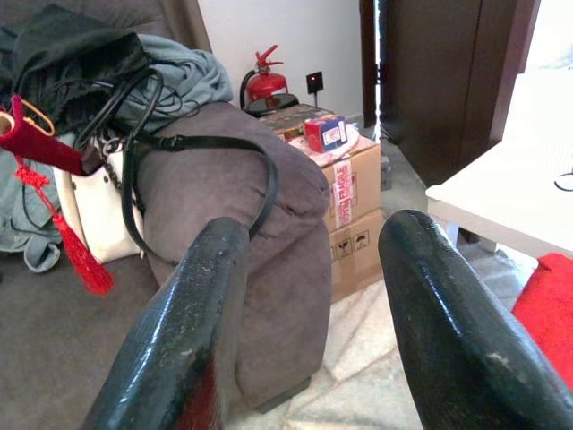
(1) Check the photo: how much farther is the spot at (x=208, y=123) than the spot at (x=115, y=218)?
Solution: approximately 3.6 in
(2) Estimate the distance between the camera and the spot at (x=227, y=146).
Solution: approximately 21.7 in
(3) Tell me the distance between the camera and the spot at (x=548, y=314).
Solution: approximately 13.8 in
(4) checking depth order, the spot at (x=184, y=302) or the spot at (x=24, y=391) nearer the camera?
Solution: the spot at (x=184, y=302)
(5) Depth of the spot at (x=22, y=417) from the viewer?
Solution: approximately 18.3 in
(6) Find the distance between the spot at (x=24, y=391) and the spot at (x=208, y=123).
Solution: approximately 19.2 in
(7) how far between the spot at (x=22, y=417) and the spot at (x=227, y=146)
Solution: approximately 17.8 in
(8) I'd like to know the distance between the spot at (x=548, y=314) and the spot at (x=115, y=218).
Solution: approximately 22.9 in
